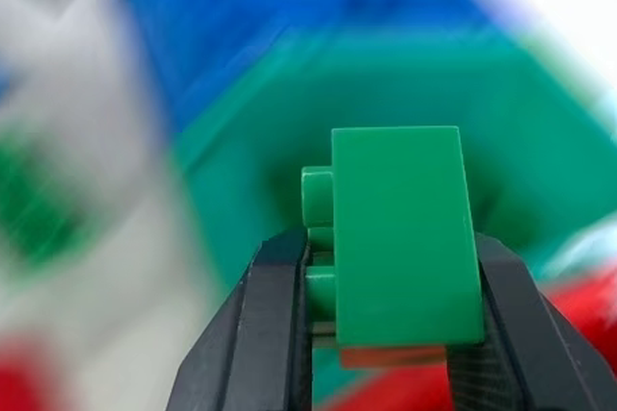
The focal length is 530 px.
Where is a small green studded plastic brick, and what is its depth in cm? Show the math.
Position in the image: (407, 284)
Edges: (378, 129), (402, 345)
Span in the image = sqrt((402 - 378)**2 + (345 - 129)**2) = 217 px
Actual span ~ 3.2 cm
Depth = focal length * actual span / span in the image = 530 * 3.2 / 217 = 7.8 cm
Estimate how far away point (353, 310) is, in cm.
7.2
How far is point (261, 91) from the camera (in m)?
0.179
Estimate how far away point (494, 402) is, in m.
0.066
